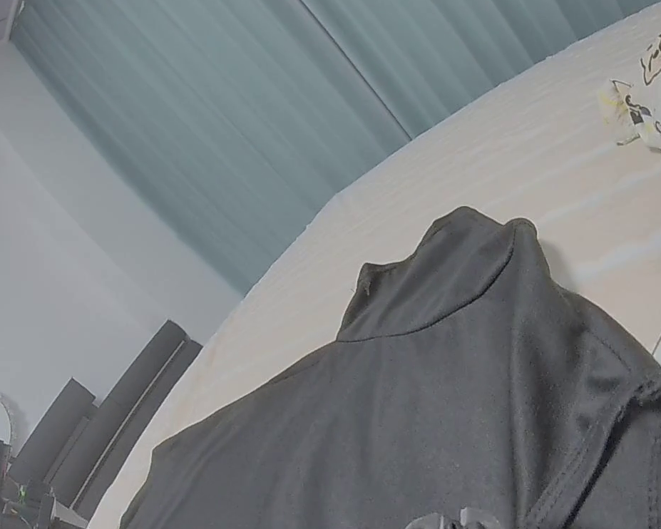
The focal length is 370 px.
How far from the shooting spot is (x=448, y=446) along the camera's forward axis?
0.463 feet

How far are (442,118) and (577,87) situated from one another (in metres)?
1.075

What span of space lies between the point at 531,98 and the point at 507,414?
638 millimetres

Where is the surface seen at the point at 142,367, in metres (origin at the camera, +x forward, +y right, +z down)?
(1.977, -1.061, 0.521)

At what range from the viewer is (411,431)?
0.546 feet

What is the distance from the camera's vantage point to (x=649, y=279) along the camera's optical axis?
0.413 feet

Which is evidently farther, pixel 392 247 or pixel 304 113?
pixel 304 113

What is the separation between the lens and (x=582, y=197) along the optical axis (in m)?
0.218

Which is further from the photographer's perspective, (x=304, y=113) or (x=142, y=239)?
(x=142, y=239)

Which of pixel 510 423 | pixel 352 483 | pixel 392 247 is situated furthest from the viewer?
pixel 392 247

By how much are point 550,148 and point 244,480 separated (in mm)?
411

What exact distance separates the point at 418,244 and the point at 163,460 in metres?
0.438

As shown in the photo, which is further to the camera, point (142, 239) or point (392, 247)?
point (142, 239)

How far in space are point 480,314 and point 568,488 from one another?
0.380ft

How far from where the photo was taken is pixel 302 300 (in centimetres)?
54.4

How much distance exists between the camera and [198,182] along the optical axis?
7.317 feet

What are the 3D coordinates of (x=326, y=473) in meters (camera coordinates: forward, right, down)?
(0.191, -0.007, 0.116)

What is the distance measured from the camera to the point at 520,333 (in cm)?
13.6

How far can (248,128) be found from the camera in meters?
1.919

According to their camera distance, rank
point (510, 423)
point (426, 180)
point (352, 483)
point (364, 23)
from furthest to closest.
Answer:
point (364, 23) → point (426, 180) → point (352, 483) → point (510, 423)

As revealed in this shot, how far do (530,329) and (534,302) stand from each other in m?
0.014

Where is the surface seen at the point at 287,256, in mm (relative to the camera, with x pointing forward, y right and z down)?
(1056, -118, -23)

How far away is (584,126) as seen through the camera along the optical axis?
312mm
